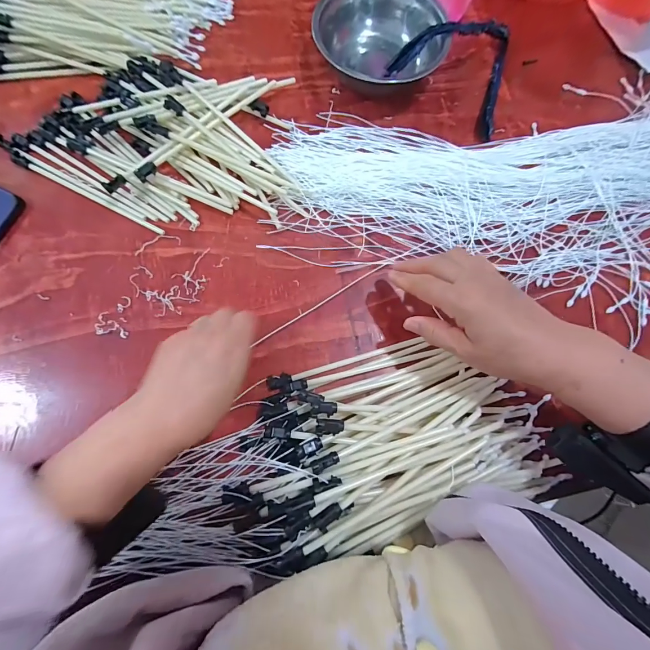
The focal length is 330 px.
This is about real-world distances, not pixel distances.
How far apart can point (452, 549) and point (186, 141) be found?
458 mm

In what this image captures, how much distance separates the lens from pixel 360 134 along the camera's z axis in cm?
40.5

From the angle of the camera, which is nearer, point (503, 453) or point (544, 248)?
point (503, 453)

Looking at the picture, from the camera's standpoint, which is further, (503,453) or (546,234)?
(546,234)

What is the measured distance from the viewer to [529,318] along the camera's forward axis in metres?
0.245

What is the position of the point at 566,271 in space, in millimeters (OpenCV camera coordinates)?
(277, -61, 377)

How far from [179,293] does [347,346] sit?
0.625ft

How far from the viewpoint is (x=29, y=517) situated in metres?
0.184

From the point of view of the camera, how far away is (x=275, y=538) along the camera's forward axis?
0.907ft

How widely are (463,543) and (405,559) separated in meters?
0.045

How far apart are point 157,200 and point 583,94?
572 mm

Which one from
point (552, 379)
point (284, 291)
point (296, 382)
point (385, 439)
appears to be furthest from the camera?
point (284, 291)

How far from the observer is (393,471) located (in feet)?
0.940

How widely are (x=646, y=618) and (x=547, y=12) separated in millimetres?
673

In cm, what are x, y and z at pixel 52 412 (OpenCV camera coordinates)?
(-26.7, 8.5, 32.3)

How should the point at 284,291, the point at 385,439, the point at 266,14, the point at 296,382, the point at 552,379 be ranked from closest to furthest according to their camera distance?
the point at 552,379 < the point at 385,439 < the point at 296,382 < the point at 284,291 < the point at 266,14

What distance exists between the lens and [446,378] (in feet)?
1.081

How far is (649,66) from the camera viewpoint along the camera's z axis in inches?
17.71

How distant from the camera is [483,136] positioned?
0.423 meters

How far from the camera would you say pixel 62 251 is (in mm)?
367

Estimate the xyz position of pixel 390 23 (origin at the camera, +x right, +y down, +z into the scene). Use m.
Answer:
(0.083, -0.383, 0.419)

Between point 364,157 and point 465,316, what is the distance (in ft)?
0.793

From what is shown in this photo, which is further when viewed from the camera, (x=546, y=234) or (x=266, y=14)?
(x=266, y=14)
